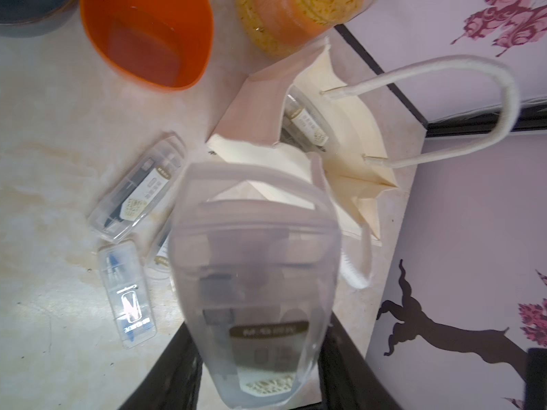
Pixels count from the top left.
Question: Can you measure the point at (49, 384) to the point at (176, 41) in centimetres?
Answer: Roughly 41.2 centimeters.

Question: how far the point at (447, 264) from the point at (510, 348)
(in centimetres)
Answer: Looks like 18.0 centimeters.

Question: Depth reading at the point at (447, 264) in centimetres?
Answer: I'd say 63.8 centimeters.

